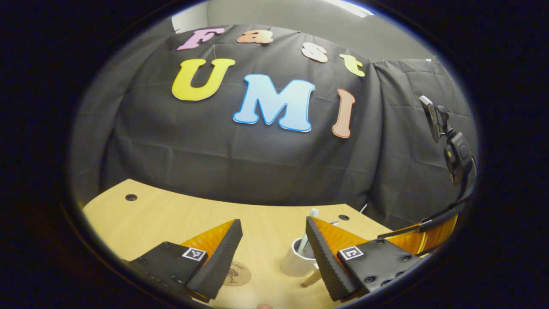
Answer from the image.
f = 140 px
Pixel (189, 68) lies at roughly 53.1 centimetres from the camera.
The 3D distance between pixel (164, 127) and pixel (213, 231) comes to 74.0 centimetres.
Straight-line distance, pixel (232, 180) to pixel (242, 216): 24.9 centimetres.
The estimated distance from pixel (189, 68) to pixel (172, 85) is 16.0 centimetres.
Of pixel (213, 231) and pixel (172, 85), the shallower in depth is pixel (213, 231).
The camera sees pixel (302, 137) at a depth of 72.7 centimetres.
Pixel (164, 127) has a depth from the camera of 53.9 centimetres.
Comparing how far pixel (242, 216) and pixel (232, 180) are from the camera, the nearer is pixel (242, 216).
